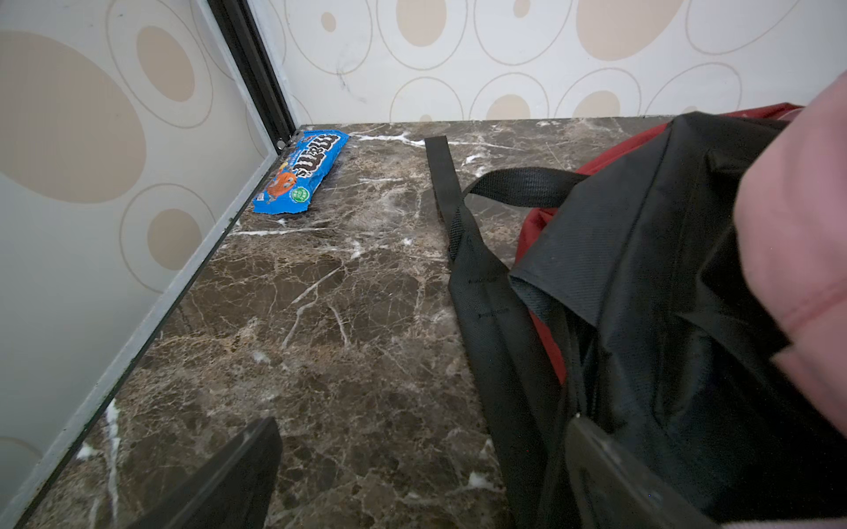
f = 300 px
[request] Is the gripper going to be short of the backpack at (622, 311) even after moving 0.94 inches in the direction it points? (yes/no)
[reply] Yes
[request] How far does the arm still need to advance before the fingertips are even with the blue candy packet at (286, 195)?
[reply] ~8.5 inches
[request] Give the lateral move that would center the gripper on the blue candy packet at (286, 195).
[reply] Left 5.0 inches
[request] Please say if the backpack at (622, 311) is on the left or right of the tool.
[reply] Right
